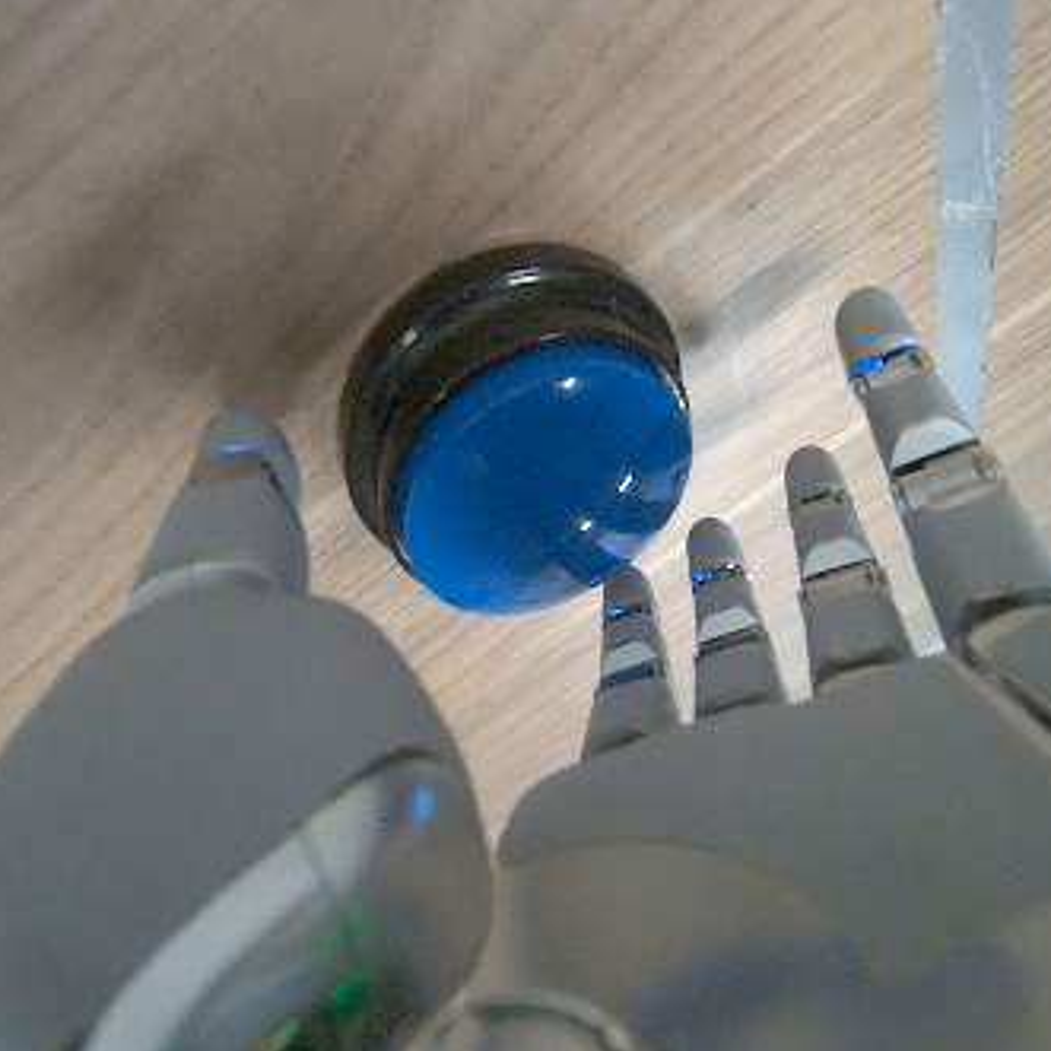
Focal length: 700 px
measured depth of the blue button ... 6.1 in
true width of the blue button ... 2.7 in
